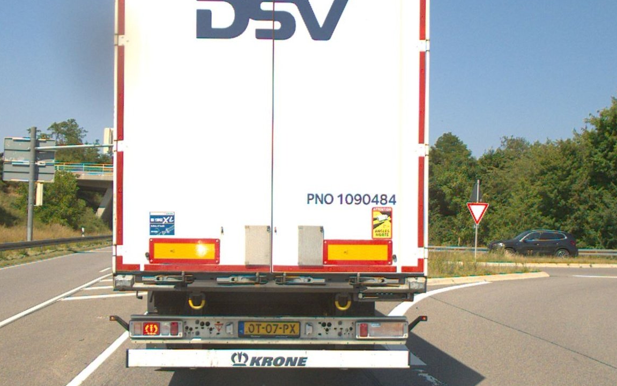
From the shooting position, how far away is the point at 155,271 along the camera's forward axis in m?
6.88

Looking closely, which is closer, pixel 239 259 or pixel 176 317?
pixel 239 259

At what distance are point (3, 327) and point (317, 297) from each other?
611 centimetres

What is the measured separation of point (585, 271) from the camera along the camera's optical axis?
3451 cm

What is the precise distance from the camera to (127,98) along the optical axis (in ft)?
22.7

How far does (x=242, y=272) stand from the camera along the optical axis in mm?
7013

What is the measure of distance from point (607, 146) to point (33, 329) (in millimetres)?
48140

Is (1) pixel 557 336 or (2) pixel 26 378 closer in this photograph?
(2) pixel 26 378

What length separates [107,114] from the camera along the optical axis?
22.8 feet

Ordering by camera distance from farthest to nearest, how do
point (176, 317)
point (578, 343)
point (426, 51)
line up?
point (578, 343) → point (176, 317) → point (426, 51)

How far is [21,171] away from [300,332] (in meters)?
41.7

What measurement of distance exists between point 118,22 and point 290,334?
280cm

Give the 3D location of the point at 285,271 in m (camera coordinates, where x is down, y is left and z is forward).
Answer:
(0.60, 0.18, 6.93)

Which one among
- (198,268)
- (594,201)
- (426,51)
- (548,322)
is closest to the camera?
(198,268)

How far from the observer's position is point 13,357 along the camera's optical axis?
9.85 meters

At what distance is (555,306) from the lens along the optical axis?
1915cm

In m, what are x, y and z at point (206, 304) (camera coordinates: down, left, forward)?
(1.06, 1.03, 8.61)

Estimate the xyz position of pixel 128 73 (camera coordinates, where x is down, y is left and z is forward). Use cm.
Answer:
(-92, 147, 703)

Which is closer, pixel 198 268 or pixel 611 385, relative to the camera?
pixel 198 268

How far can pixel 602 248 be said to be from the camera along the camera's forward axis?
48502 millimetres

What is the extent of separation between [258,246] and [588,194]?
167 ft

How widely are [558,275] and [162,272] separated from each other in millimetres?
26014

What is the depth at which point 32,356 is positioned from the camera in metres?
10.1
